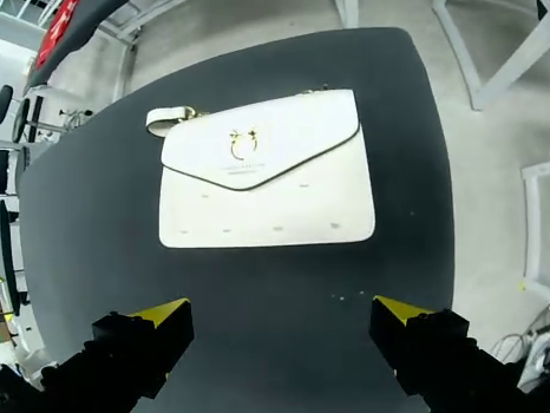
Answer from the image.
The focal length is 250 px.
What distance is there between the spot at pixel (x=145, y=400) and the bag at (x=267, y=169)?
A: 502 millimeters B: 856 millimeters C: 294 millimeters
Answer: A
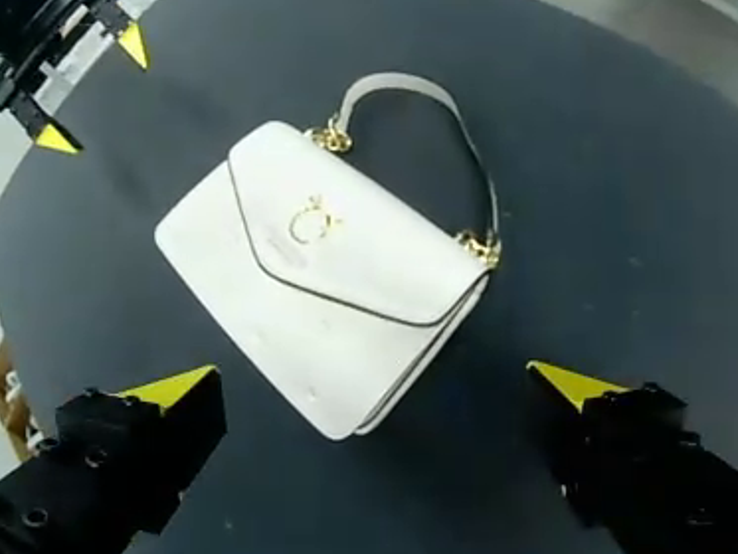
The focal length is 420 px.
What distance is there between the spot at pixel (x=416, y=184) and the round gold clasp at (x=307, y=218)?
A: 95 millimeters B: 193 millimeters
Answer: A
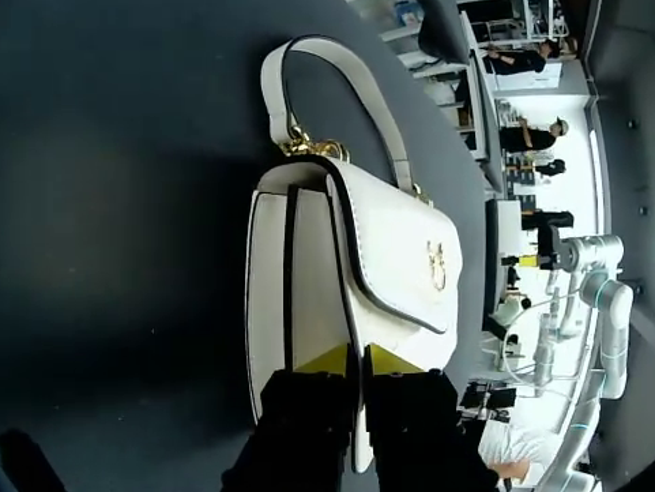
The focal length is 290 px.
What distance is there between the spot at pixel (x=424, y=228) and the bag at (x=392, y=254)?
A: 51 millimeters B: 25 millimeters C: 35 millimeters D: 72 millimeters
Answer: A
